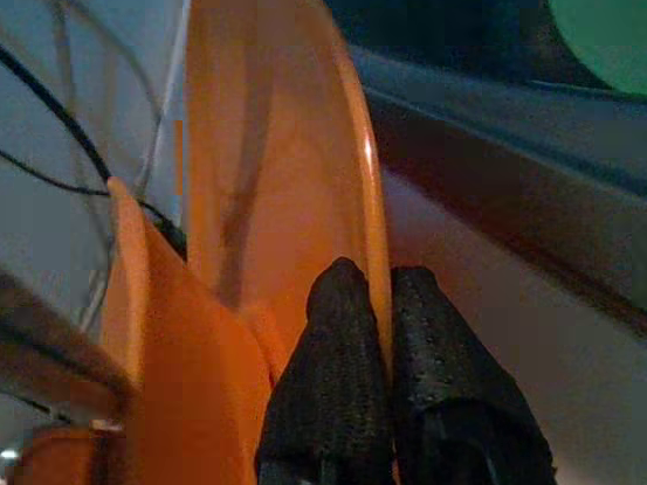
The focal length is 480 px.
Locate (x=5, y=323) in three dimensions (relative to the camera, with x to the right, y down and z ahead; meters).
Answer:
(-0.047, 0.012, 0.070)

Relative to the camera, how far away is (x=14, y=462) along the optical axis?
85 millimetres

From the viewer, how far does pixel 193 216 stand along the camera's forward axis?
0.247 metres

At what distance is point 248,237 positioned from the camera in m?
0.200

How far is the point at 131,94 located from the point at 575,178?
35.1 cm

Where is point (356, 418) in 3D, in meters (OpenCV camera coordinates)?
(0.004, 0.022, 0.059)

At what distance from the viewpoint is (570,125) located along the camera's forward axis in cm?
7.8

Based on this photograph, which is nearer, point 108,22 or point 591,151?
point 591,151

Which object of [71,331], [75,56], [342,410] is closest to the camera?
[342,410]

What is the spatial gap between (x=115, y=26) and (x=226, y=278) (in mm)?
225

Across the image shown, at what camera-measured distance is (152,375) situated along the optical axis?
0.364 feet

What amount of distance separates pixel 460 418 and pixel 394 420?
10 mm

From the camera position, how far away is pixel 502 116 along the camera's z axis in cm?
9.0

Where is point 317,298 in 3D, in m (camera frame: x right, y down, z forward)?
(-0.001, 0.010, 0.081)

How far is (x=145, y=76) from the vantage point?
0.356 metres

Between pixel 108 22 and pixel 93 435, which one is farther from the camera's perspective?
pixel 108 22

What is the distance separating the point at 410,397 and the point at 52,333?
6.1cm

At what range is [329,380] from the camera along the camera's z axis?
63 millimetres

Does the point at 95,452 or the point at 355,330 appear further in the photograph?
the point at 95,452

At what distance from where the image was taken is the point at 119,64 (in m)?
0.344

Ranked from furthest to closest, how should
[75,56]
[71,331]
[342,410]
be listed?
[75,56] > [71,331] > [342,410]

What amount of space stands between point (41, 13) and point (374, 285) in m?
0.334

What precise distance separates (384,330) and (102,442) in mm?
69
